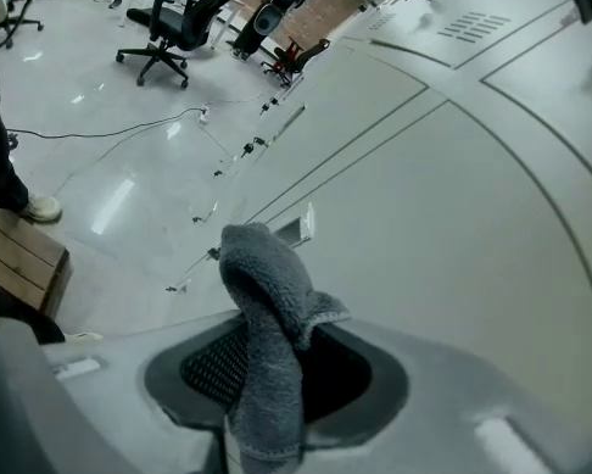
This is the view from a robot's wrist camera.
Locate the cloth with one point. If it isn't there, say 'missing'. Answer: (269, 334)
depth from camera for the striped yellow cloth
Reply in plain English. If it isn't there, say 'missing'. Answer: missing
